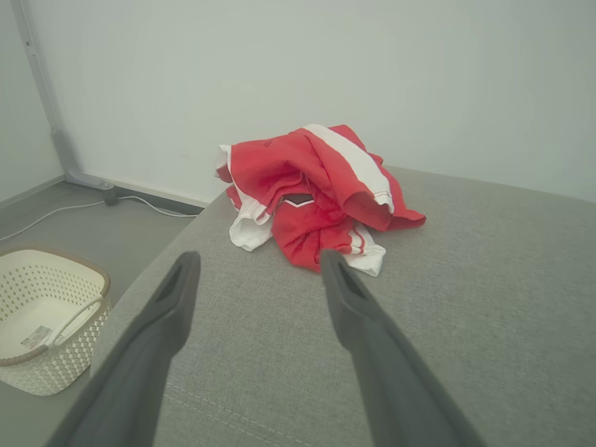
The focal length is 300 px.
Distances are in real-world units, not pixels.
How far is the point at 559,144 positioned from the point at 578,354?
0.56 meters

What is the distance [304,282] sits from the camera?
0.29 metres

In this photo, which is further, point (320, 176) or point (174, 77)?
point (174, 77)

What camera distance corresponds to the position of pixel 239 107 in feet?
2.67

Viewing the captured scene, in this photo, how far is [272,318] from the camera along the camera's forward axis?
0.26 metres

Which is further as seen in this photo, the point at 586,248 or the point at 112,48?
the point at 112,48

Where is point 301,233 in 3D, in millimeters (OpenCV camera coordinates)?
(3, 11, 305)

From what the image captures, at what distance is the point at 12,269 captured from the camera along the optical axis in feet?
2.06

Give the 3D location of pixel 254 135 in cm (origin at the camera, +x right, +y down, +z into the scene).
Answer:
(-11.8, -24.1, 83.5)

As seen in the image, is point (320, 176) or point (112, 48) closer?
point (320, 176)

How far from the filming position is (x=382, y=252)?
308mm

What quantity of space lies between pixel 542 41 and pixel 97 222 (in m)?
1.30

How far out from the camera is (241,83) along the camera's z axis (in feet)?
2.55

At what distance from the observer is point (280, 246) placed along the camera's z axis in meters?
0.32

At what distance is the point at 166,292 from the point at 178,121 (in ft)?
3.05

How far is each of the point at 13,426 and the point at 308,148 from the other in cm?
71.0

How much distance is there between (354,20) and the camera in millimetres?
645

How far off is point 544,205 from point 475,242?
191 mm

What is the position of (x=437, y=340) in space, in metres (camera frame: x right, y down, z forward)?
(0.113, 0.095, 0.251)

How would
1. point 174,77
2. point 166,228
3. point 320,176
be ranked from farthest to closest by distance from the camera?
1. point 166,228
2. point 174,77
3. point 320,176

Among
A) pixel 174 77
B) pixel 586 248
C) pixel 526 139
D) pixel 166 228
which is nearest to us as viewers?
pixel 586 248

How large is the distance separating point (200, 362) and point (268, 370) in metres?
0.06

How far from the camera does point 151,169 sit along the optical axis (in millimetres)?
1031
